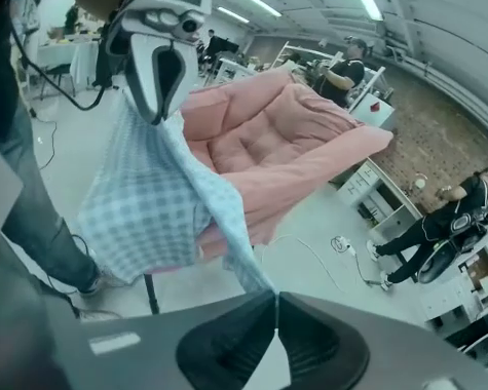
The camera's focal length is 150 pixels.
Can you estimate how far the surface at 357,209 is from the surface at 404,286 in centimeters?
137.2 cm
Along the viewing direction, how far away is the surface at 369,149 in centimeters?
32.5 cm
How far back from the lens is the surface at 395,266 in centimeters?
131.8 cm
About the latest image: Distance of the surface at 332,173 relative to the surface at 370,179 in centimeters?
211.6 cm
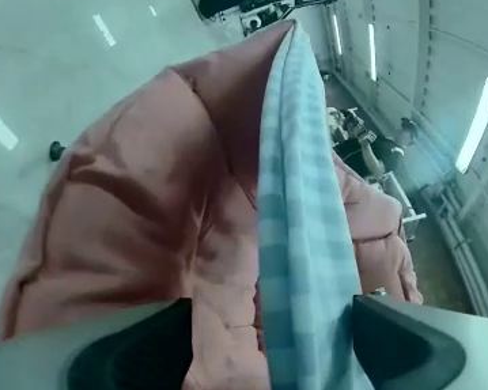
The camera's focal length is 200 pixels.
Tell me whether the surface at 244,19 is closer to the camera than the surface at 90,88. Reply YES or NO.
NO
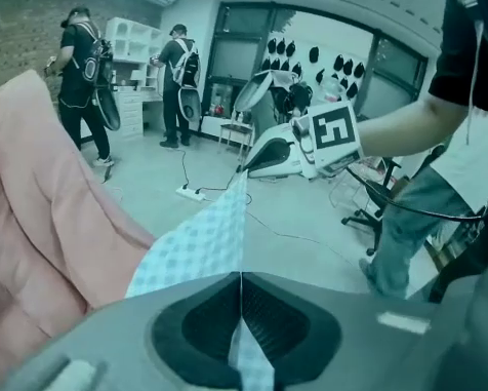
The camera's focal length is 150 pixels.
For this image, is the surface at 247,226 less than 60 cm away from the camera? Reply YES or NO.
NO
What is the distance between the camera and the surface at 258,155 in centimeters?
28.2 cm
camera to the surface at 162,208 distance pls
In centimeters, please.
105.2 cm
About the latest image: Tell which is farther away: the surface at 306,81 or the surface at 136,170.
the surface at 306,81
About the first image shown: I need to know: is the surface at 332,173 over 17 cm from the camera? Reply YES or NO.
YES
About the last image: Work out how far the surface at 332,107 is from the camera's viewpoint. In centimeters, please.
18.0 cm
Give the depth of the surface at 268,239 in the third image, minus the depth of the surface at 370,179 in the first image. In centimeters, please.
-67.8 cm
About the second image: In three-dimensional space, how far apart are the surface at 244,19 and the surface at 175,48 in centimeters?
378.0 cm
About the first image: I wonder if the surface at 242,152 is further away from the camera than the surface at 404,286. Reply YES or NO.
NO
